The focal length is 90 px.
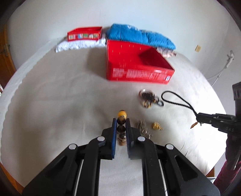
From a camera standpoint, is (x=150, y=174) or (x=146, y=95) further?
(x=146, y=95)

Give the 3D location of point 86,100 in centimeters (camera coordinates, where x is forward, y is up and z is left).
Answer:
(23.3, -0.3, 9.0)

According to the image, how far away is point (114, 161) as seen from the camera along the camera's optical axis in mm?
155

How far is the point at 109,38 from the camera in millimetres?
461

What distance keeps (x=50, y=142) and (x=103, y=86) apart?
0.213 meters

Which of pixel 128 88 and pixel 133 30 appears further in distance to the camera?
pixel 133 30

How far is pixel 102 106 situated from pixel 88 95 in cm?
5.4

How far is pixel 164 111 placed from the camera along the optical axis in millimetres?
250

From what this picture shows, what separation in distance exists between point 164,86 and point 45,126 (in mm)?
409

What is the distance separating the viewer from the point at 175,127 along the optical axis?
0.222 m

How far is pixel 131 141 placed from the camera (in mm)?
71

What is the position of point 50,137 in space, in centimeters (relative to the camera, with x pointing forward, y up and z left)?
(15.2, -8.7, 16.2)

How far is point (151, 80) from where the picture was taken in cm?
31.4

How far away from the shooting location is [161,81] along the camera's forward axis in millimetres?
323

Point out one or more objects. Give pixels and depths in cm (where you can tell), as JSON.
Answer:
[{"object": "red lid", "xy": [84, 33], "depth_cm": 44.1}, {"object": "silver chain", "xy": [141, 124]}, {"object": "beige sheet", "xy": [60, 98], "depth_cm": 22.0}, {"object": "gold charm", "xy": [156, 126], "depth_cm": 21.4}]

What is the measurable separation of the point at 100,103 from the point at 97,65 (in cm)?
17.9

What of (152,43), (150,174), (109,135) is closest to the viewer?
(150,174)

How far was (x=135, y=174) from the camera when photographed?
14.1cm
